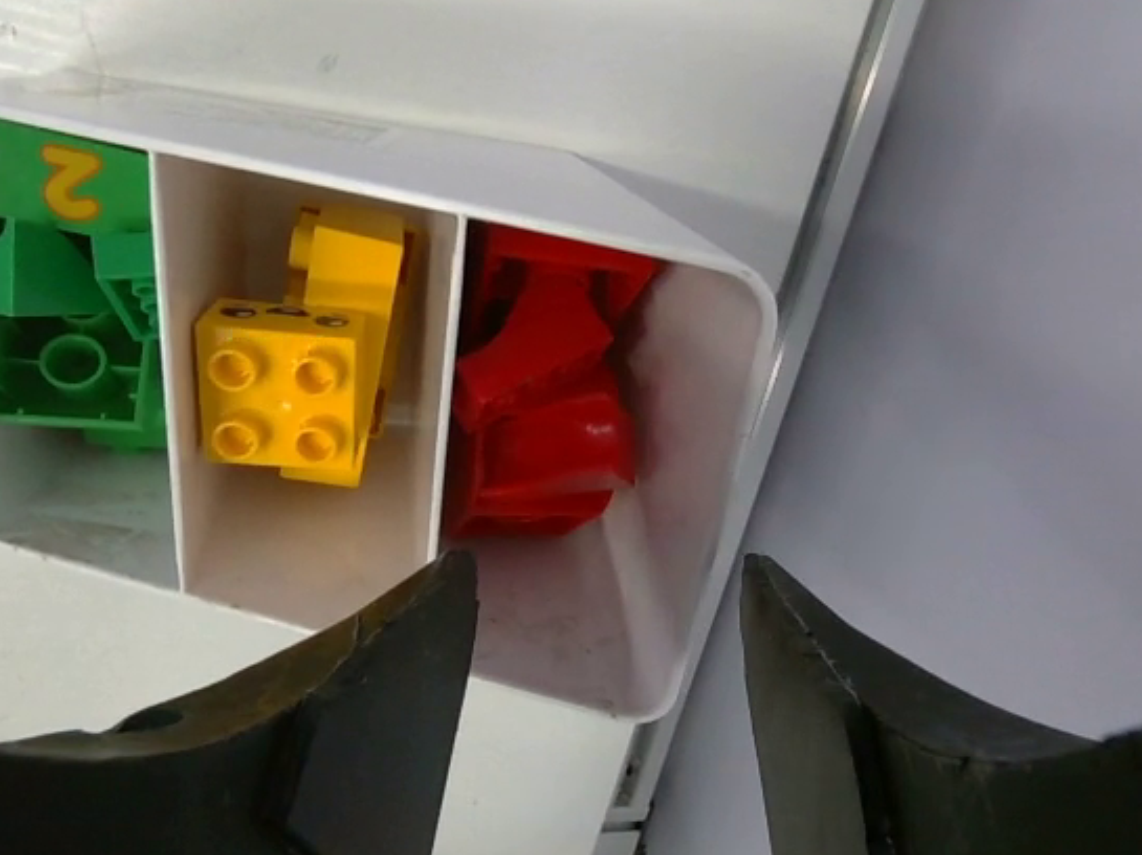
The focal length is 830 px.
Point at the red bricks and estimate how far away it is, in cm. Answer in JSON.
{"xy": [545, 399], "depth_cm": 17.4}
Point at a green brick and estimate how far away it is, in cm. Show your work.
Location: (42, 283)
Opposite edges: (13, 317), (36, 225)
Size in the image = √((36 - 13)² + (317 - 225)²) = 95 px
Real size ≈ 1.9 cm
Distance from the camera = focal length × real size / size in the image = 830 × 1.9 / 95 = 16.6 cm
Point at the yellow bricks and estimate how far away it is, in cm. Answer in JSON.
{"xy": [306, 355], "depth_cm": 17.0}
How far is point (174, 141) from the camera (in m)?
0.135
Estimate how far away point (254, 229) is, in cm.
19.0
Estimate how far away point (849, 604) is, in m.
0.288
